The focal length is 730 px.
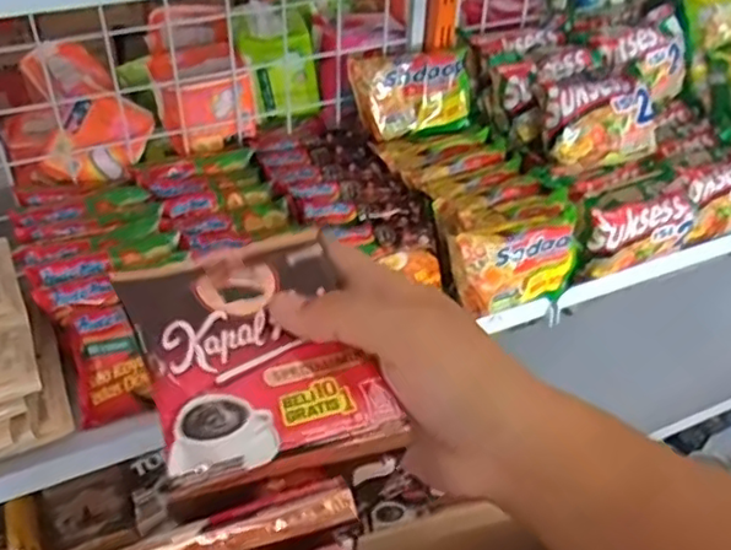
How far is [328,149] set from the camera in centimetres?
86.3

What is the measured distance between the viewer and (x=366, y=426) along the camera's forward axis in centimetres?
26.3

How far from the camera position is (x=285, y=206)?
30.31 inches

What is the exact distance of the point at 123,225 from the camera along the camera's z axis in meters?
0.733

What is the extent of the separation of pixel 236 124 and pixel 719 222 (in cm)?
57.7

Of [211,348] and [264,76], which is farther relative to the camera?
[264,76]

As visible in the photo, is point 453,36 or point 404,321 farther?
point 453,36

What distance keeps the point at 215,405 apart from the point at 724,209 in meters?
0.774

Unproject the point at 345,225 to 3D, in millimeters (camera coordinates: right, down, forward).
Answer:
(-21, -52, 760)

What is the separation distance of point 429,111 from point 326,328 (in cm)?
64.0

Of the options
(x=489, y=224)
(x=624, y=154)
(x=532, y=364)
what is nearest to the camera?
(x=489, y=224)

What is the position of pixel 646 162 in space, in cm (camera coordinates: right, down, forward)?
(32.3, -12.9, 84.0)

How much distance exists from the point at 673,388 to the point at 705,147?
3.494ft

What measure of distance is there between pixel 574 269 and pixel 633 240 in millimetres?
68

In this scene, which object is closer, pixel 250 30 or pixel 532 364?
pixel 250 30

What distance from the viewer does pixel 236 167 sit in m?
0.825

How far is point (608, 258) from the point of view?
31.11 inches

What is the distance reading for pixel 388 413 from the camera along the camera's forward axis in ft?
0.875

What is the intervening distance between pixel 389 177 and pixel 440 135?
10.3cm

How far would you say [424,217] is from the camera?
0.778 meters

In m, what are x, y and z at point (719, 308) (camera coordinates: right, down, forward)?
(0.799, 0.076, 1.650)

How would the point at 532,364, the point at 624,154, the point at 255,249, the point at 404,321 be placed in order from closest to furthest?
the point at 404,321 < the point at 255,249 < the point at 624,154 < the point at 532,364

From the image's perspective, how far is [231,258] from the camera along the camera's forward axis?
306 millimetres
